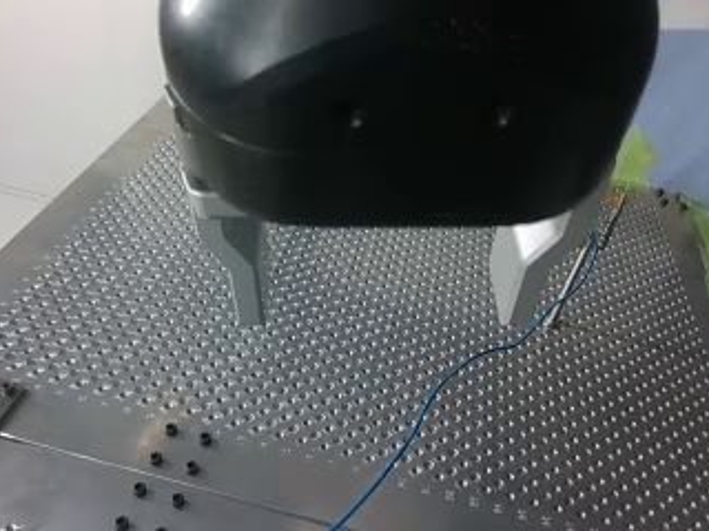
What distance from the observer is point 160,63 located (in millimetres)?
1599

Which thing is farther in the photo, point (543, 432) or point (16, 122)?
point (16, 122)

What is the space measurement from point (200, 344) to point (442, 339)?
9.77 inches

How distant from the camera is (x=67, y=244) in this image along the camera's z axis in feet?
2.374

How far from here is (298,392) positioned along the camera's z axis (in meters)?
0.612

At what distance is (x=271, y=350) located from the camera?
649 millimetres

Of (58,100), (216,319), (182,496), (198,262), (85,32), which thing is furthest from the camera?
(58,100)

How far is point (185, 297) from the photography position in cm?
68.9

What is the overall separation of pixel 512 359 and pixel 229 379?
11.50 inches

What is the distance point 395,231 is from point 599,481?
38.8 cm

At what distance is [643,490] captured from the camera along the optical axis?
59.2 cm

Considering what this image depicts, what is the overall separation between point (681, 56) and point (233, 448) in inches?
47.49

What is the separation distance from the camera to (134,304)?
2.190 ft

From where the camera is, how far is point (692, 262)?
0.917m

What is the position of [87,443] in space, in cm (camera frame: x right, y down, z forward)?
(-21.3, 14.3, 52.9)

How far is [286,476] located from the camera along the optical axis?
53.7cm

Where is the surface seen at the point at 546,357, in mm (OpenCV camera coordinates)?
(201, 97, 712)

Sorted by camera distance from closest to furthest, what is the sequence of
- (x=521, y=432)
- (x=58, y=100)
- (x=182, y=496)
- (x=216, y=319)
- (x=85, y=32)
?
1. (x=182, y=496)
2. (x=521, y=432)
3. (x=216, y=319)
4. (x=85, y=32)
5. (x=58, y=100)

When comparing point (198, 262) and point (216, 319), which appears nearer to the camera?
point (216, 319)

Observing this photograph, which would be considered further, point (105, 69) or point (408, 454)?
point (105, 69)

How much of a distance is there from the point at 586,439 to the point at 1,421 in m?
0.508

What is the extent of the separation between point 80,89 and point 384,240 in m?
1.179

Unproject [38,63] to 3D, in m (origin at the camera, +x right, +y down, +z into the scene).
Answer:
(-0.777, -0.499, 1.655)
